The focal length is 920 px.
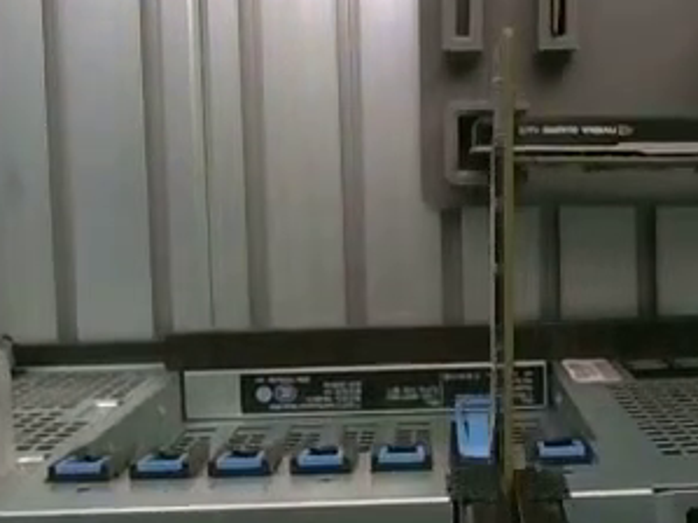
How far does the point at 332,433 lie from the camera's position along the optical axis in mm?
344

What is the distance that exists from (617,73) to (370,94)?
99 millimetres

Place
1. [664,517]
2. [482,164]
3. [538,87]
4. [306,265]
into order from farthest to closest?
1. [306,265]
2. [538,87]
3. [482,164]
4. [664,517]

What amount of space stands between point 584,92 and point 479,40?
50 millimetres

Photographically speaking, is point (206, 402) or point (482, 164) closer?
point (482, 164)

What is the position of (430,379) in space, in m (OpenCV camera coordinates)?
(0.033, 0.046, 0.362)

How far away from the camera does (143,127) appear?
0.38 metres

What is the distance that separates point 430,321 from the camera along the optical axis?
37.6 centimetres

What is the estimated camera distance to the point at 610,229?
368mm

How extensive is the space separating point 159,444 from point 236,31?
0.16 m

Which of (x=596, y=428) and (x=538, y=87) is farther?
(x=538, y=87)

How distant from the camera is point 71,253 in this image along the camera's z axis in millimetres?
387

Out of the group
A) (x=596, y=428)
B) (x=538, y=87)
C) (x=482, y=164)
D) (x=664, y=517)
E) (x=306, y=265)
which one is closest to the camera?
(x=664, y=517)

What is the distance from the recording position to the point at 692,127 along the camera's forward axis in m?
0.28

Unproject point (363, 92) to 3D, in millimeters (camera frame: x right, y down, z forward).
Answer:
(6, -69, 371)

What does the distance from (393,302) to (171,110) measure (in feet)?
0.39

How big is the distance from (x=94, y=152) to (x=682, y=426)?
0.827 feet

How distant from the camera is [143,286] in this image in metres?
0.39

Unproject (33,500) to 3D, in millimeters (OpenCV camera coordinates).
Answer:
(-74, 57, 229)

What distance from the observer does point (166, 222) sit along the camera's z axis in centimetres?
38.3

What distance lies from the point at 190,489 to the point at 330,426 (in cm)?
12.8

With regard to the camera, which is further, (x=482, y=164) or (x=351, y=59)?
(x=351, y=59)

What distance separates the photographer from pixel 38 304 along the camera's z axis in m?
0.39
